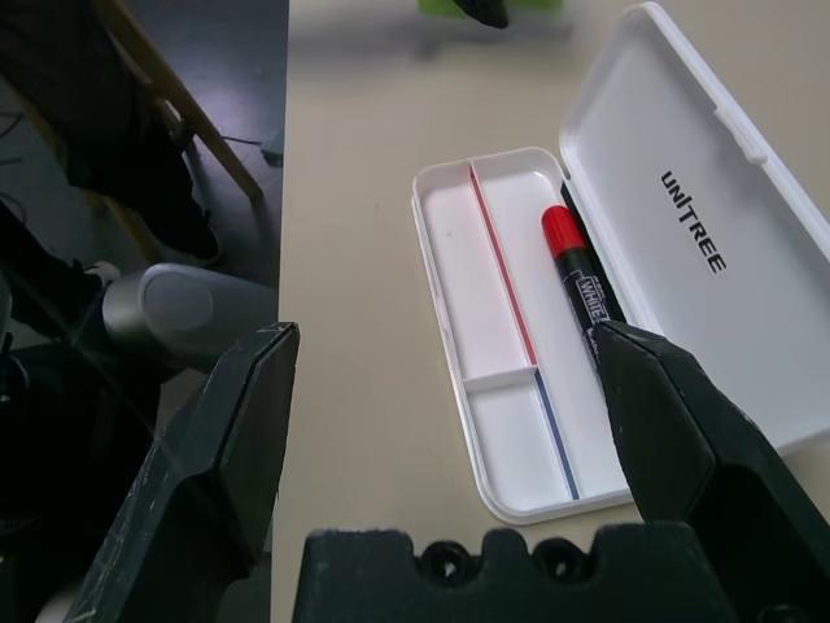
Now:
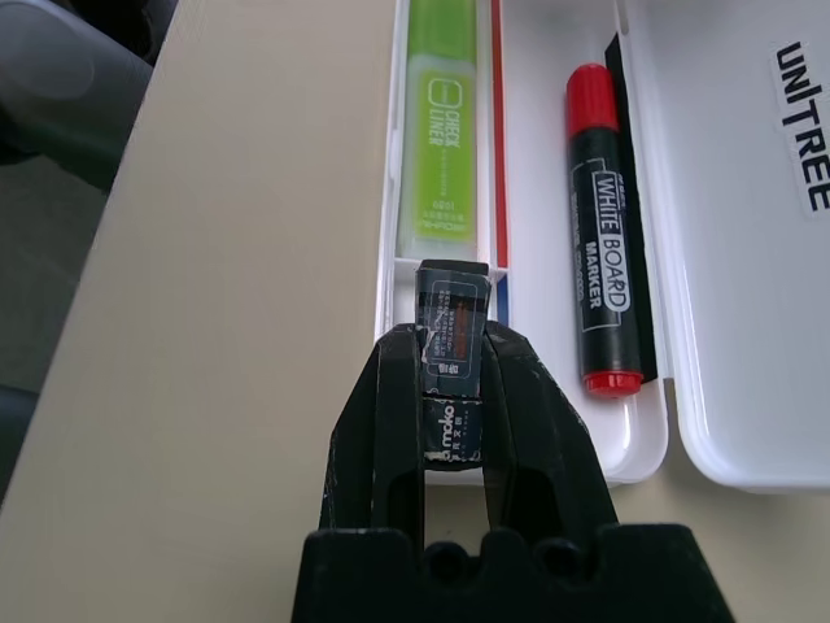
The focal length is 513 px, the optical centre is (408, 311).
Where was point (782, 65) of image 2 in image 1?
[666, 185]
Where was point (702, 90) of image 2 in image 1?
[629, 207]
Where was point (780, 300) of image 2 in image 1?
[717, 334]
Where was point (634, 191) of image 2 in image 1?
[608, 284]
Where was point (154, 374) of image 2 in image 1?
[335, 497]
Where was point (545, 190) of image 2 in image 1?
[549, 301]
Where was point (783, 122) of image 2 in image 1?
[680, 220]
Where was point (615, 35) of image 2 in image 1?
[562, 182]
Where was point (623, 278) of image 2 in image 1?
hidden
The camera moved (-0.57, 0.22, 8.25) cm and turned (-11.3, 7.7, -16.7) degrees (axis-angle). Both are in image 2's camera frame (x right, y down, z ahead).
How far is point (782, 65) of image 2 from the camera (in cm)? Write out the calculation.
Same point in image 1: (666, 185)
Lens distortion: small
With the camera's turn undone = (666, 185) rotated by (11.3, -7.7, 16.7) degrees = (635, 156)
Shift in x = 635 − 782 = -147 px
Pixels from centre = 635 − 408 = 227 px
Depth = (focal length × move right − pixels from centre × move ahead) / shift = (513 × (-0.57) − 227 × 8.25) / (-147) = (-292.41 − 1872.75) / (-147) = -2165.16 / (-147) = 14.7 cm
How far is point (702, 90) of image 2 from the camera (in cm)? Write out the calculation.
Same point in image 1: (629, 207)
Lens distortion: small
With the camera's turn undone = (629, 207) rotated by (11.3, -7.7, 16.7) degrees = (595, 165)
Shift in x = 595 − 702 = -107 px
Pixels from centre = 595 − 408 = 187 px
Depth = (focal length × move right − pixels from centre × move ahead) / shift = (513 × (-0.57) − 187 × 8.25) / (-107) = (-292.41 − 1542.75) / (-107) = -1835.16 / (-107) = 17.2 cm
